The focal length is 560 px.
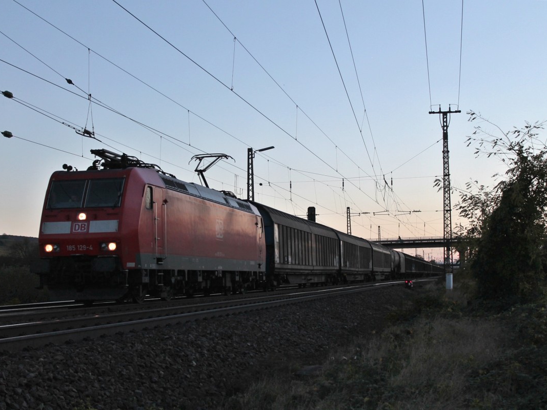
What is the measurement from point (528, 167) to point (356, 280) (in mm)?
29045

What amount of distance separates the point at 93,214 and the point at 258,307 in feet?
16.1

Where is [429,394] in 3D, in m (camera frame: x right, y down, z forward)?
(1.84, 2.23, 6.60)

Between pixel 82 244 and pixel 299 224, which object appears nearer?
pixel 82 244

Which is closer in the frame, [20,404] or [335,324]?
[20,404]

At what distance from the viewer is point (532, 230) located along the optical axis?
17831 millimetres

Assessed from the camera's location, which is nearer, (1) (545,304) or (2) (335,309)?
(1) (545,304)

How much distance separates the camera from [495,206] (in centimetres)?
1892

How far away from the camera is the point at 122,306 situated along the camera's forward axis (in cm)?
1346

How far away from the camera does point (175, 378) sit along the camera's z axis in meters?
7.73

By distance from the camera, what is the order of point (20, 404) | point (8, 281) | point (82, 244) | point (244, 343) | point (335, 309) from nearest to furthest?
1. point (20, 404)
2. point (244, 343)
3. point (82, 244)
4. point (335, 309)
5. point (8, 281)

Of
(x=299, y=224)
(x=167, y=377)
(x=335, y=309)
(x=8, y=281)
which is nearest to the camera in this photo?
(x=167, y=377)

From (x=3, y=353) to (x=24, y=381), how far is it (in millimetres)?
1086

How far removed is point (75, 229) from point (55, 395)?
338 inches

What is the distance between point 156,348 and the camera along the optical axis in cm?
832

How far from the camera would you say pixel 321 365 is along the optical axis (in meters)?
10.2

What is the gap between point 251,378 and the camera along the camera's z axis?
8.81 m

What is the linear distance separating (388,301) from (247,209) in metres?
8.00

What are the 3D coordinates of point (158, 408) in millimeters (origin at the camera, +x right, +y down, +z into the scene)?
(-1353, 2385, 6560)

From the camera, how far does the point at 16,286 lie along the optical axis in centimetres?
2178

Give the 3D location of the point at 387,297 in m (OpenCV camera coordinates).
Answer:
(5.42, 4.41, 26.72)

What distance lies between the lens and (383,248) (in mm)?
56275

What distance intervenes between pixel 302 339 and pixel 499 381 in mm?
6254
